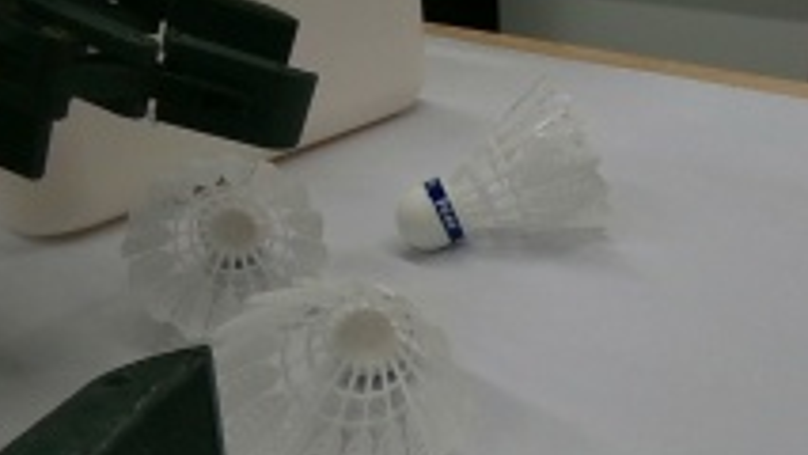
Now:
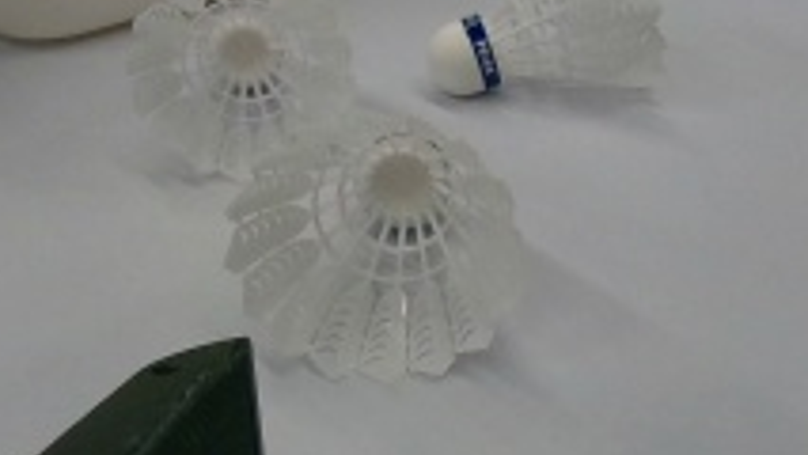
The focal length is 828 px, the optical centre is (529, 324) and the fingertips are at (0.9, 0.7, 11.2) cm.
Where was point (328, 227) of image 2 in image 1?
[298, 380]
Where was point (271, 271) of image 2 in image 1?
[243, 425]
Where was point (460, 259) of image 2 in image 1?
[418, 400]
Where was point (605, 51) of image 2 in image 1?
[554, 198]
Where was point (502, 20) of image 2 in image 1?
[459, 180]
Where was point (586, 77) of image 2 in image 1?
[541, 223]
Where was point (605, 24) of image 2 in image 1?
[550, 175]
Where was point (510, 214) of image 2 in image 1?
[450, 355]
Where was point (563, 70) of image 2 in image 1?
[520, 218]
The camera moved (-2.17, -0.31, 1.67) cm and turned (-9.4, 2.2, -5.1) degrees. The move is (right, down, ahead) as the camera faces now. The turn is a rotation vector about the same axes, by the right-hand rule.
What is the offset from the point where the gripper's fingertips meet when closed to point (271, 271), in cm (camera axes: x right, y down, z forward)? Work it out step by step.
In image 1: (243, 425)
Lens distortion: small
With the camera's turn undone = (243, 425) rotated by (9.4, -2.2, 5.1) degrees = (206, 262)
Shift in x = 206 - 271 = -65 px
Pixels from centre = 206 - 529 = -323 px
Depth = (focal length × move right - pixels from centre × move ahead) / shift = (828 × (-2.17) - (-323) × 1.67) / (-65) = (-1796.76 - (-539.41)) / (-65) = -1257.35 / (-65) = 19.3 cm
Right of the camera = (x - centre x) × depth / focal length = (271 - 529) × 19.3 / 828 = -6.0 cm
Down from the camera = (y - centre y) × depth / focal length = (271 - 324) × 19.3 / 828 = -1.2 cm
Offset = (right, down, depth) - fingertips = (-6.0, -1.2, 19.3) - (0.9, 0.7, 11.2) = (-6.9, -1.9, 8.1) cm
If I closed now, would that point be between the fingertips? no
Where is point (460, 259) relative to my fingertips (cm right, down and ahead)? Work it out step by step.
In image 1: (418, 400)
Lens distortion: small
With the camera's turn undone = (418, 400) rotated by (9.4, -2.2, 5.1) degrees = (385, 252)
Shift in x = 385 - 460 = -75 px
Pixels from centre = 385 - 529 = -144 px
Depth = (focal length × move right - pixels from centre × move ahead) / shift = (828 × (-2.17) - (-144) × 1.67) / (-75) = (-1796.76 - (-240.48)) / (-75) = -1556.28 / (-75) = 20.8 cm
Right of the camera = (x - centre x) × depth / focal length = (460 - 529) × 20.8 / 828 = -1.7 cm
Down from the camera = (y - centre y) × depth / focal length = (259 - 324) × 20.8 / 828 = -1.6 cm
Offset = (right, down, depth) - fingertips = (-1.7, -1.6, 20.8) - (0.9, 0.7, 11.2) = (-2.6, -2.3, 9.6) cm
If I closed now, would that point be between the fingertips? no
